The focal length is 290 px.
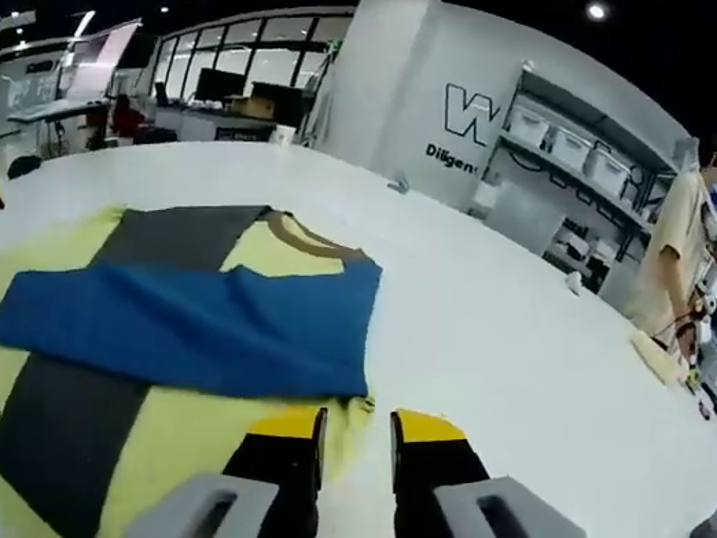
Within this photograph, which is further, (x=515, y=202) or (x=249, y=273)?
(x=515, y=202)

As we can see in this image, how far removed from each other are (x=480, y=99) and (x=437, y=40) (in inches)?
29.25

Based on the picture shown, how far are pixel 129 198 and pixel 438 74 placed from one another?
2789 mm

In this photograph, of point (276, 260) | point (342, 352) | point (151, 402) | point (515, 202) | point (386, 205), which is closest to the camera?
point (151, 402)

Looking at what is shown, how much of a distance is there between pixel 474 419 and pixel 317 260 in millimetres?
225

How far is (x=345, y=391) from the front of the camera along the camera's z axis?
170mm

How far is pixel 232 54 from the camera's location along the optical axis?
3.525 meters

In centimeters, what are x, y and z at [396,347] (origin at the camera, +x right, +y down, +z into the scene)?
(3.3, 6.7, 24.1)

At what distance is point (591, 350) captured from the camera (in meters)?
0.376

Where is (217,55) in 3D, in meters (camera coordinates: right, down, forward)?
(-2.420, -3.815, 3.643)

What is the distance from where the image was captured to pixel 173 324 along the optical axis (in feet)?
0.558

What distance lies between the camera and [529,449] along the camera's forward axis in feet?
0.566

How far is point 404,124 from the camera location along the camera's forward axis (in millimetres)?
2513

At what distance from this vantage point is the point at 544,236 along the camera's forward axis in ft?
4.869

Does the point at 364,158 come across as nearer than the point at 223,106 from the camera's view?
No

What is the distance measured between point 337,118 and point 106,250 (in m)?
2.705

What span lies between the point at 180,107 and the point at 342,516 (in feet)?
9.747

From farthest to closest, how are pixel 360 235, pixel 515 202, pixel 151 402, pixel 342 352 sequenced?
pixel 515 202, pixel 360 235, pixel 342 352, pixel 151 402

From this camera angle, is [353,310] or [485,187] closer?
[353,310]

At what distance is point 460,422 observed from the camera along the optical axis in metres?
0.185

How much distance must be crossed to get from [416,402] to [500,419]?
8.1 centimetres

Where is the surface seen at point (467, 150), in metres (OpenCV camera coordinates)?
(0.996, -1.081, 2.356)

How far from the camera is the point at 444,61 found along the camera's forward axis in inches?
84.13
